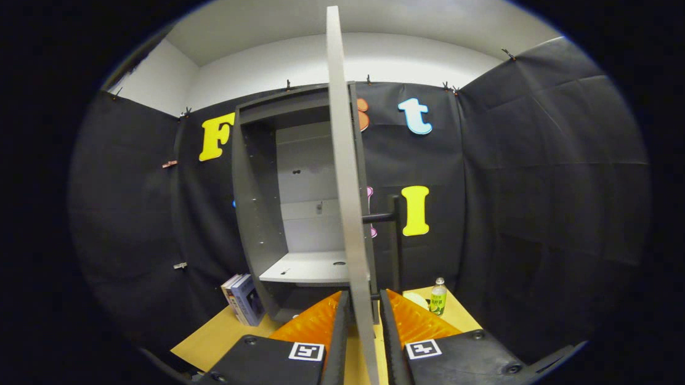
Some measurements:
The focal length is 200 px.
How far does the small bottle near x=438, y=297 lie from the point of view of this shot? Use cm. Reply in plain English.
Depth: 63.1 centimeters.
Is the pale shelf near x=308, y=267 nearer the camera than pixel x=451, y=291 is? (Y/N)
Y
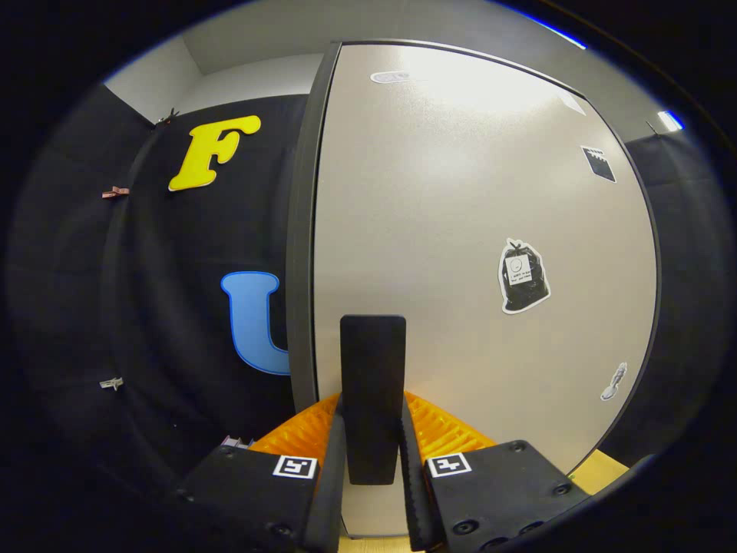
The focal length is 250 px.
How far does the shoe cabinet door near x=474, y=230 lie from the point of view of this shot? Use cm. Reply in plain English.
Depth: 14.1 centimeters.
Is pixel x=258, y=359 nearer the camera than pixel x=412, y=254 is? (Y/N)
N
